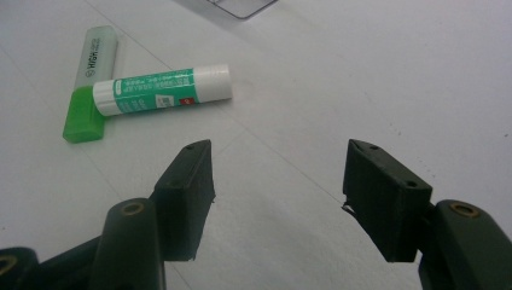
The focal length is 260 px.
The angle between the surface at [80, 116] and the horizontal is 5 degrees.
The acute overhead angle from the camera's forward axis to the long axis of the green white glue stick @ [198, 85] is 82 degrees.
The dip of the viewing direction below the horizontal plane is 59 degrees.
